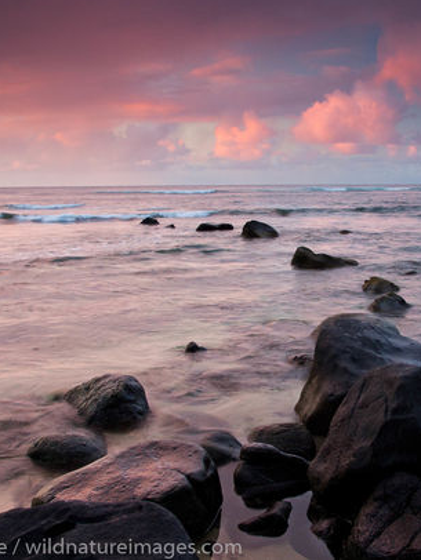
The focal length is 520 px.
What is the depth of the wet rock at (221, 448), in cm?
351.6
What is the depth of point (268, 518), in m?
2.732
